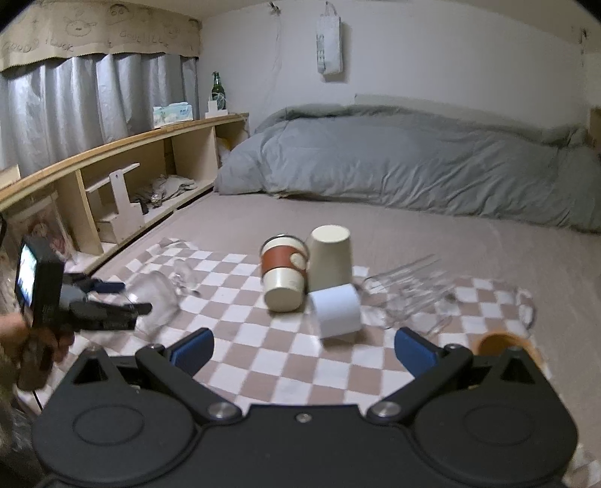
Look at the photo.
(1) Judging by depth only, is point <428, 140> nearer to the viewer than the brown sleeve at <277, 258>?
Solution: No
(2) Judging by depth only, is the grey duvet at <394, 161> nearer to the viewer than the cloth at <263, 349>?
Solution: No
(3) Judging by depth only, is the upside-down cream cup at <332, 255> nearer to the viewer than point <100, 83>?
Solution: Yes
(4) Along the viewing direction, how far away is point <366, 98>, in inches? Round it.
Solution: 45 inches
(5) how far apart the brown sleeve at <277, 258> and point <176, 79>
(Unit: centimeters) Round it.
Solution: 130 centimeters
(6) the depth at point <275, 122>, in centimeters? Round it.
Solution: 118 centimeters
